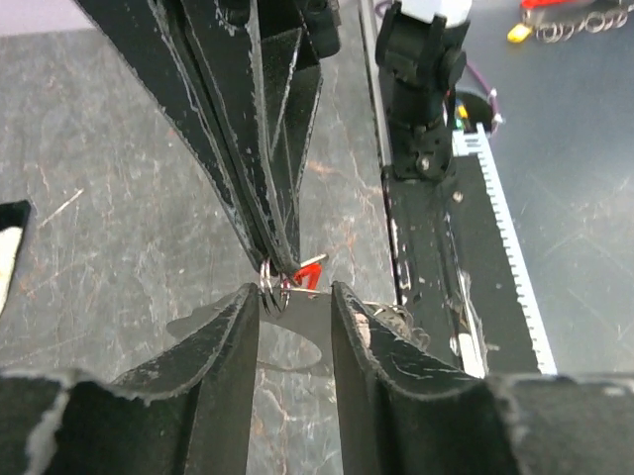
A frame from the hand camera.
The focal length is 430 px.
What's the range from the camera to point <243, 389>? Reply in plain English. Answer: From where the picture was taken, point <243, 389> is about 10.1 centimetres away.
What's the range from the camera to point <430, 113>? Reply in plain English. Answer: From where the picture was taken, point <430, 113> is about 50.1 centimetres away.
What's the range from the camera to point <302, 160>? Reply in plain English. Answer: From where the picture was taken, point <302, 160> is about 15.2 centimetres away.
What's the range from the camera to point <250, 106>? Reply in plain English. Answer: From where the picture was taken, point <250, 106> is about 11.2 centimetres away.
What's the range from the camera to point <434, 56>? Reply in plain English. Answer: From where the picture was taken, point <434, 56> is about 41.6 centimetres away.
